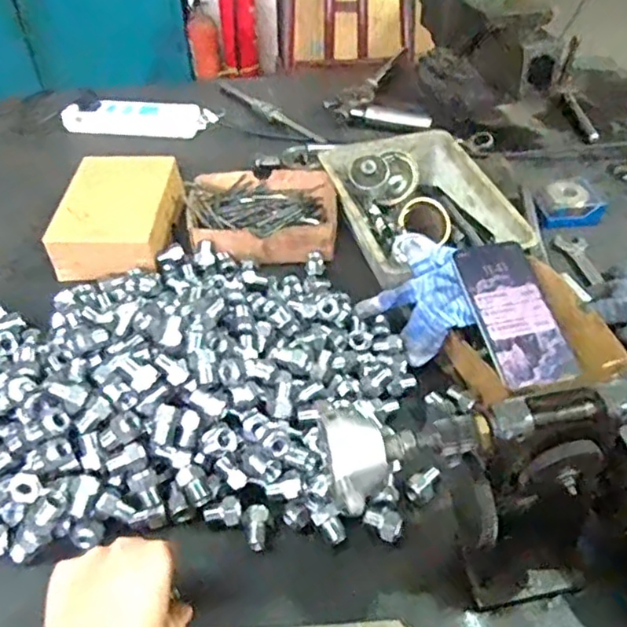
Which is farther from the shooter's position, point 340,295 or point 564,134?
point 564,134

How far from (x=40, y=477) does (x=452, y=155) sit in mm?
586

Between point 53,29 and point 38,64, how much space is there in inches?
5.38

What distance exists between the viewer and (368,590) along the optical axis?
17.75 inches

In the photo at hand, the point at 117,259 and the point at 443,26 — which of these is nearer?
the point at 117,259

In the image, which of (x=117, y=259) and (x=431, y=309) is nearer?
(x=431, y=309)

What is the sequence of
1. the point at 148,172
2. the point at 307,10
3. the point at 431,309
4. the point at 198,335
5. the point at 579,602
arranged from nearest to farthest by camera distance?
the point at 579,602, the point at 198,335, the point at 431,309, the point at 148,172, the point at 307,10

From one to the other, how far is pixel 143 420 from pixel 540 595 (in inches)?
12.76

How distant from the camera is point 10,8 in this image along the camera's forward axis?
2.18 m

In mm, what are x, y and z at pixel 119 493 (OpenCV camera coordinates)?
(-149, 138, 477)

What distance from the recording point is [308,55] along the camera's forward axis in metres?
2.06

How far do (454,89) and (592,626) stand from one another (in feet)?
2.75

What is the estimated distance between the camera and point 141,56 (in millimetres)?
2370

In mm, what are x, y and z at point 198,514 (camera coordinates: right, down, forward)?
(-90, 157, 488)

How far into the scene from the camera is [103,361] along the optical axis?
0.52 metres

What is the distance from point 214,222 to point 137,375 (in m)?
0.29

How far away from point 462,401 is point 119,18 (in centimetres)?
225.6

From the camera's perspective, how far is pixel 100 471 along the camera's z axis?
47.7cm

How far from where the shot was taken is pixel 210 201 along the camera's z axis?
29.11 inches

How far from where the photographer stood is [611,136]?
962mm

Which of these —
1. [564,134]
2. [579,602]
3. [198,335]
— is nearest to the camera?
[579,602]

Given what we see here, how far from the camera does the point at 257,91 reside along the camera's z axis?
1.07 m

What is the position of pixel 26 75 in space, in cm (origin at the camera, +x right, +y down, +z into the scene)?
(-105.3, -87.5, 228.6)
